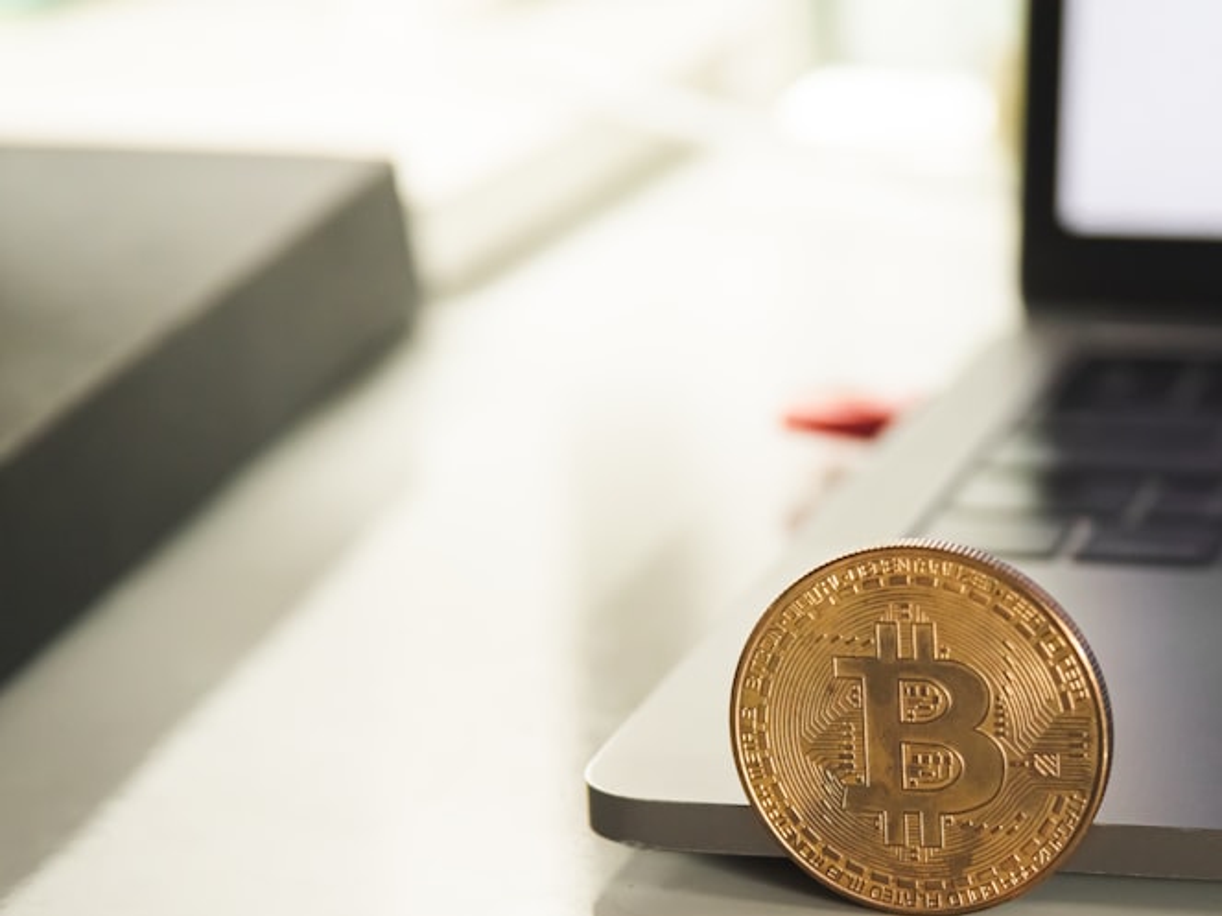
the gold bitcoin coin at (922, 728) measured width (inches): 1.6
